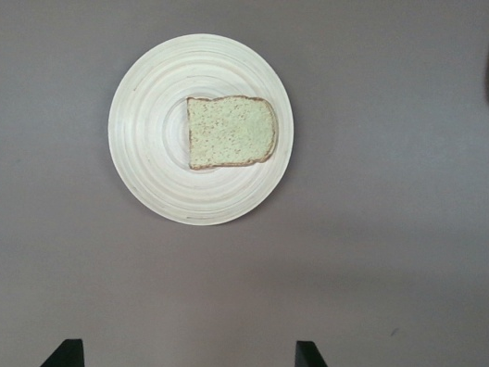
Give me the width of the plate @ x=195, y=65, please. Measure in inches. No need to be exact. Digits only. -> 12
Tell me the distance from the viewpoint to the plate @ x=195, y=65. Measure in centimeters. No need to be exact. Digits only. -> 57
